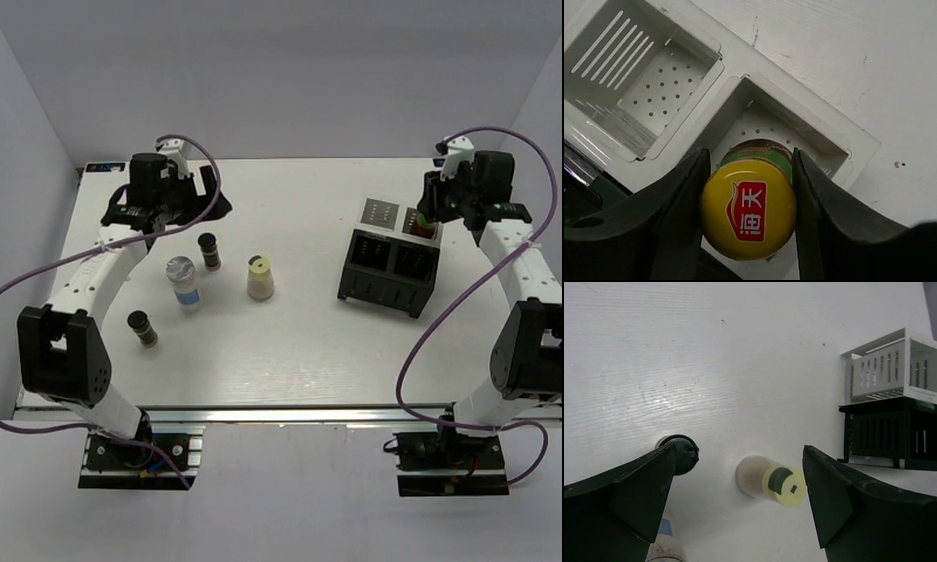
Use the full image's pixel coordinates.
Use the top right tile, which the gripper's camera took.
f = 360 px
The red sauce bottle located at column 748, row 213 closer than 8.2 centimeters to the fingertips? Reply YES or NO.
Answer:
YES.
